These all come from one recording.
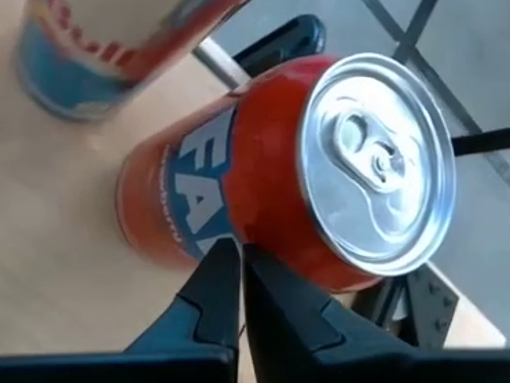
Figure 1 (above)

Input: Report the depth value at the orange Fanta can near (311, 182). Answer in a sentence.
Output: The camera is 0.105 meters from the orange Fanta can near (311, 182).
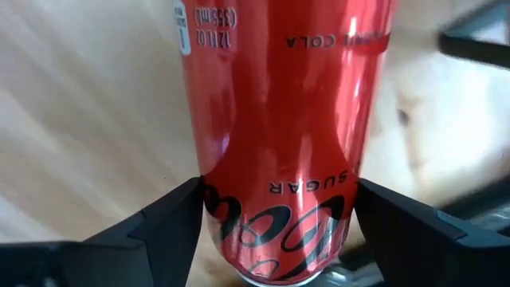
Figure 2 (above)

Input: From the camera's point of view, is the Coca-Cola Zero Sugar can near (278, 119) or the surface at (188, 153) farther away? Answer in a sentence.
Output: The surface at (188, 153) is farther.
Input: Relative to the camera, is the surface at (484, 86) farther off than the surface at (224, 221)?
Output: Yes.
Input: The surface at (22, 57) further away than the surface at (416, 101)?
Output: No.
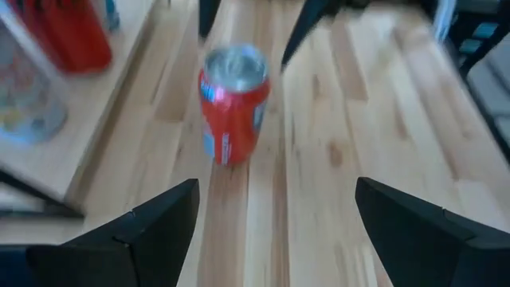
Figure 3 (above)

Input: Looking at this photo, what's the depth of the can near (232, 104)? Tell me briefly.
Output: Around 0.211 meters.
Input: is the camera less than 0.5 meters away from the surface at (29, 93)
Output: Yes.
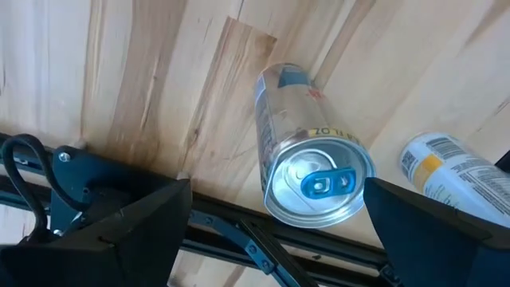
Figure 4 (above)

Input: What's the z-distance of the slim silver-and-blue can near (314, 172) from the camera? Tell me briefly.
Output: 0.114 meters or so.
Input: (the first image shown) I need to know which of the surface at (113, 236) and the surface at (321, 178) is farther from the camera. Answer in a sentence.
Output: The surface at (113, 236) is further.
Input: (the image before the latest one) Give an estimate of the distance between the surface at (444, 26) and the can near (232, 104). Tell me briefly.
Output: Around 0.532 meters.
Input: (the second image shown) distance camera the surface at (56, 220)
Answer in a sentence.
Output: I'd estimate 0.147 meters.
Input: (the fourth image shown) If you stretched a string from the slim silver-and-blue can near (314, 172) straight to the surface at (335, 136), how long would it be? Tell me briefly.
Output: Looks like 0.018 meters.
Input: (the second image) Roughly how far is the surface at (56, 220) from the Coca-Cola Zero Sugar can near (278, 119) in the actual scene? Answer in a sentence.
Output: It's about 0.154 meters.
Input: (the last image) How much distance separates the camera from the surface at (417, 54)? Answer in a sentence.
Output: The surface at (417, 54) sits about 0.220 meters away.
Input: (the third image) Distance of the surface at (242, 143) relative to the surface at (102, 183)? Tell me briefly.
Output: roughly 0.156 meters
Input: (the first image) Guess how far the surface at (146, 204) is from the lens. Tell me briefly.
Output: Approximately 0.162 meters.
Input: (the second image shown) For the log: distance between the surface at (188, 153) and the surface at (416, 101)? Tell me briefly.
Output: ~0.126 meters
